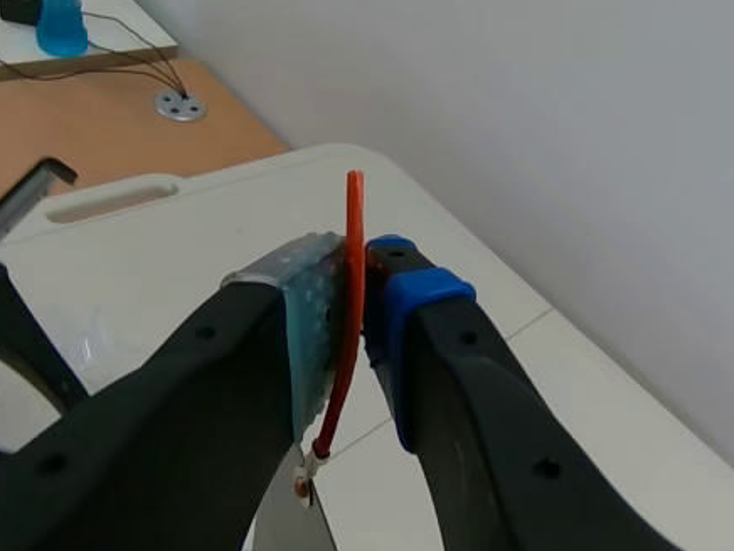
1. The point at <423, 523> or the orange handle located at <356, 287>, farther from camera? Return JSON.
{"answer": "point at <423, 523>"}
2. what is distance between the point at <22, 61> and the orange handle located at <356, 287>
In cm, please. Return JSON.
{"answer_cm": 100.1}
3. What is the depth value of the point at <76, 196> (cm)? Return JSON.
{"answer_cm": 53.4}
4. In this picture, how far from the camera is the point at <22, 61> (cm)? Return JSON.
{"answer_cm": 94.6}
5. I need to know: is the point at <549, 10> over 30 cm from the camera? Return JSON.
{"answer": true}
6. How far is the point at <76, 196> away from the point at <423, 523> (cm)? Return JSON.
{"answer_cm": 36.1}
